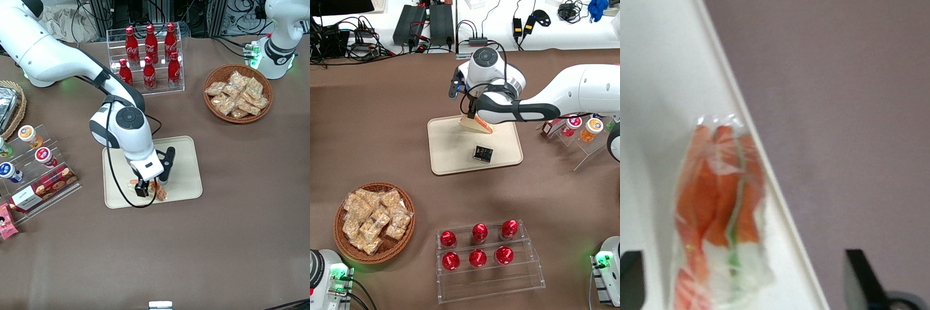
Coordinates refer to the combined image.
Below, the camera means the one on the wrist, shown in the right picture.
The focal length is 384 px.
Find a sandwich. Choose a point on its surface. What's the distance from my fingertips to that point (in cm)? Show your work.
Where the fingertips would meet: pixel (747, 257), depth: about 15.5 cm
Sandwich: pixel (718, 225), depth: about 18.0 cm
Forward = object depth - fingertip depth = 18.0 - 15.5 = 2.5 cm
Right of the fingertips: about -1.5 cm
Down from the fingertips: about -0.7 cm
Distance = sqrt(forward^2 + right^2 + down^2) = sqrt(2.5^2 + (-1.5)^2 + (-0.7)^2) = 3.0 cm
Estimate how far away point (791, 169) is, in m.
0.287
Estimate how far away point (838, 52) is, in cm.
29.6
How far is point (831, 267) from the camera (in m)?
0.292
